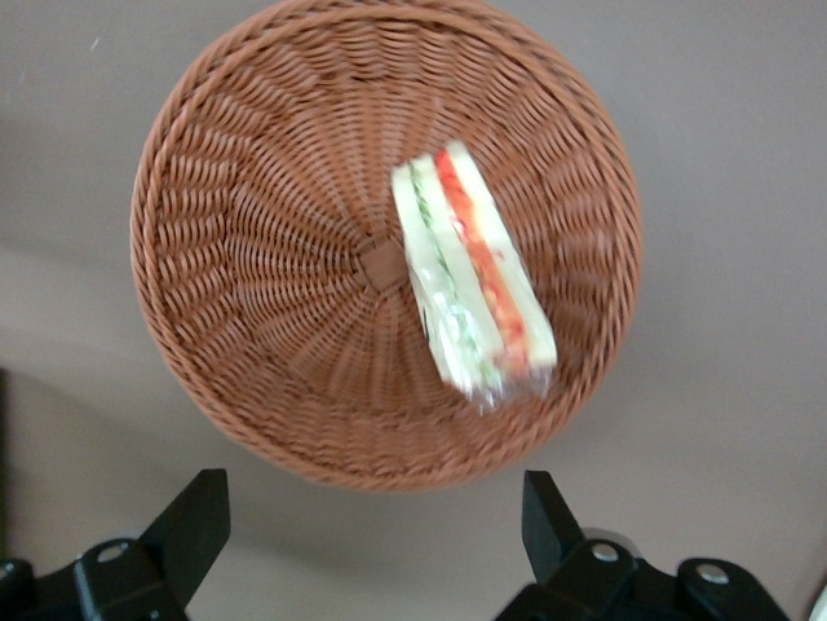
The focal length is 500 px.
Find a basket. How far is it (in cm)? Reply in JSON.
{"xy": [247, 286], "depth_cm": 33.9}
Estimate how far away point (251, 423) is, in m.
0.326
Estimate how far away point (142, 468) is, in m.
0.406
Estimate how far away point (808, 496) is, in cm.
36.5
